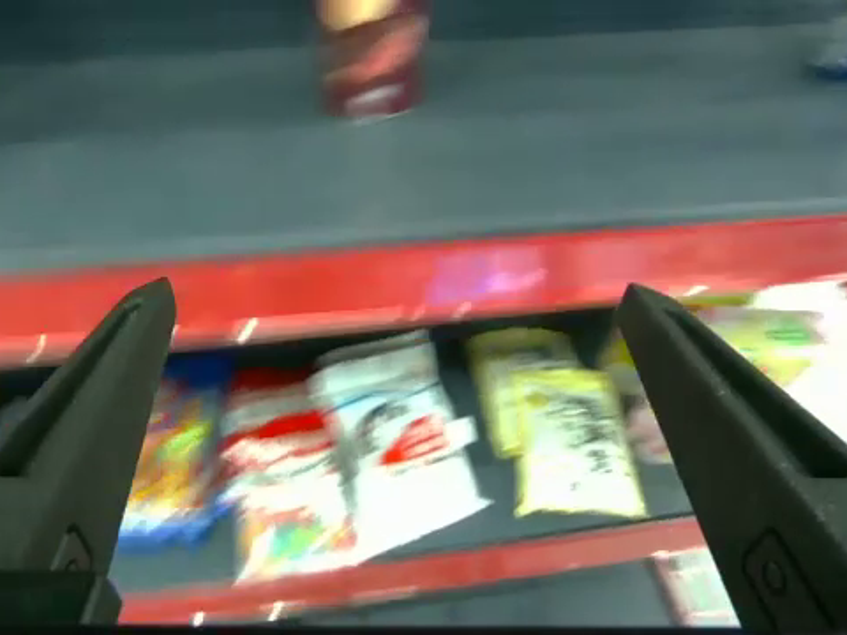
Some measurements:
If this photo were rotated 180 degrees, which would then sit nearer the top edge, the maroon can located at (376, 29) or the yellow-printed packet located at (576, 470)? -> the yellow-printed packet
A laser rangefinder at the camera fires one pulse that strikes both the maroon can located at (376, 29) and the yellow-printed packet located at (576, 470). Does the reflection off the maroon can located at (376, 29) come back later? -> no
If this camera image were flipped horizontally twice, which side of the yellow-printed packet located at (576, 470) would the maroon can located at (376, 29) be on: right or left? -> left
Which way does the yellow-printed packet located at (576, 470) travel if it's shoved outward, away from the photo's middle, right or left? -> right
